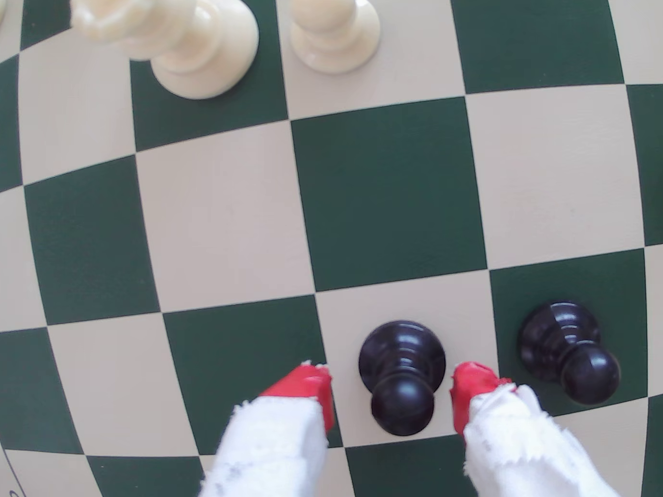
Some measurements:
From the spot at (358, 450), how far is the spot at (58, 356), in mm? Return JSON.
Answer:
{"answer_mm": 82}
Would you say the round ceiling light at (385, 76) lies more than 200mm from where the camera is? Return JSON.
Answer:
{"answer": null}
